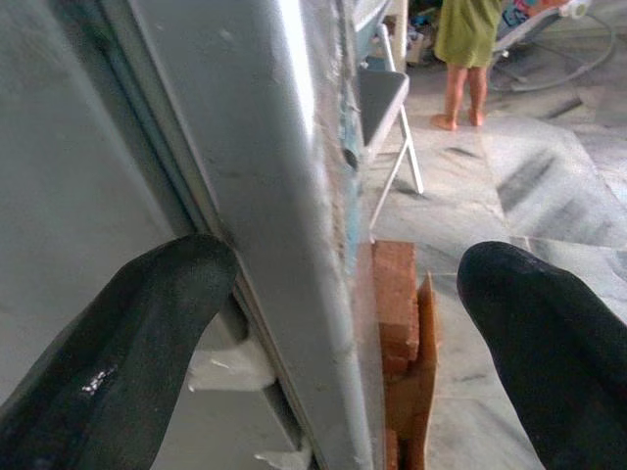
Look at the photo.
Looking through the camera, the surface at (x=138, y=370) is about 0.06 m away.
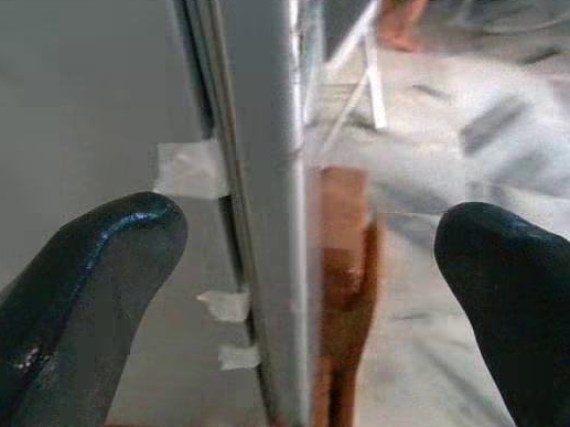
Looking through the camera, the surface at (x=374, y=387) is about 0.82 m away.
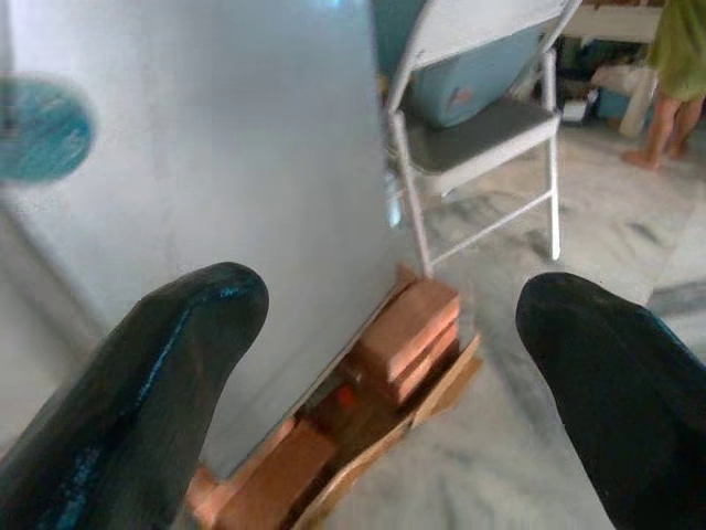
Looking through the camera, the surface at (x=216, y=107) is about 0.41 m away.
